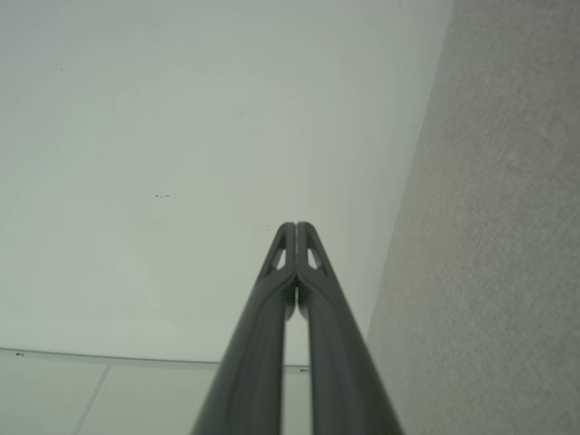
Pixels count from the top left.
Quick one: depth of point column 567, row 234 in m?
0.145 meters.
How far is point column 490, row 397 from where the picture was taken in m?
0.200 meters.
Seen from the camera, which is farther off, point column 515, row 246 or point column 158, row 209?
Point column 158, row 209.
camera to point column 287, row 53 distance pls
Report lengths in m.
0.528 meters.
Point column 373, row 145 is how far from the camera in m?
0.623 meters.
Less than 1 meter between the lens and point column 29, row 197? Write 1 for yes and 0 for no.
1
